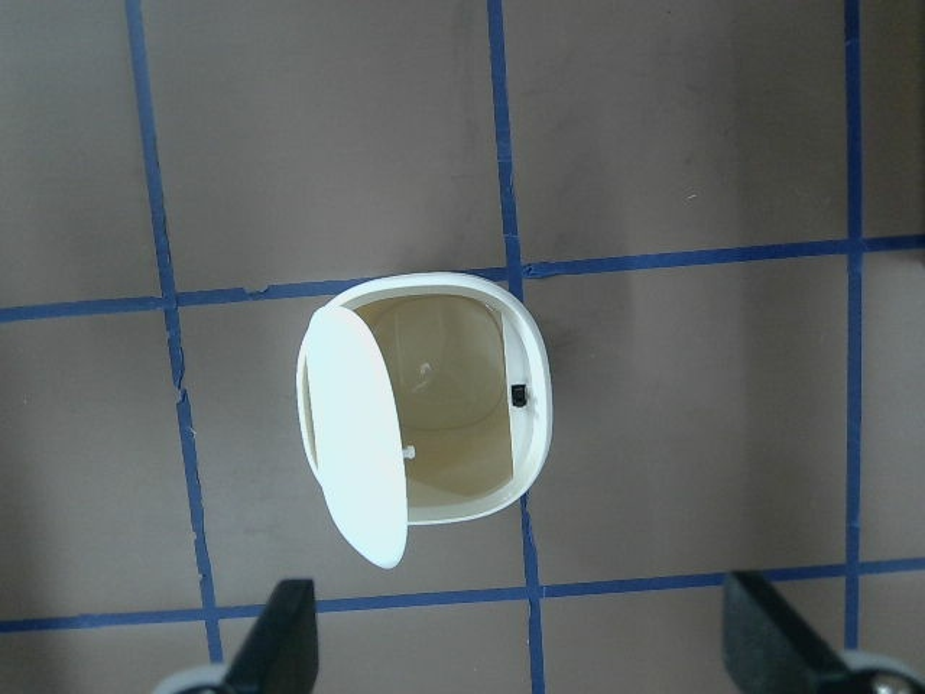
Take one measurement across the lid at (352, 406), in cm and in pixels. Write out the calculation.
Real span: about 12.5 cm
Edges: (340, 307), (372, 562)
Span in the image = sqrt((372 - 340)^2 + (562 - 307)^2) = 257 px
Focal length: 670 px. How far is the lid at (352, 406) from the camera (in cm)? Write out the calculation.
Depth = focal length * real span / span in the image = 670 * 12.5 / 257 = 32.6 cm
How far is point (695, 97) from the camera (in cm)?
45.3
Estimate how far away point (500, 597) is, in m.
0.506
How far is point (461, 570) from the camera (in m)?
0.503
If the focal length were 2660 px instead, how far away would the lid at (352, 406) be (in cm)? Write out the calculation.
Depth = focal length * real span / span in the image = 2660 * 12.5 / 257 = 129.4 cm
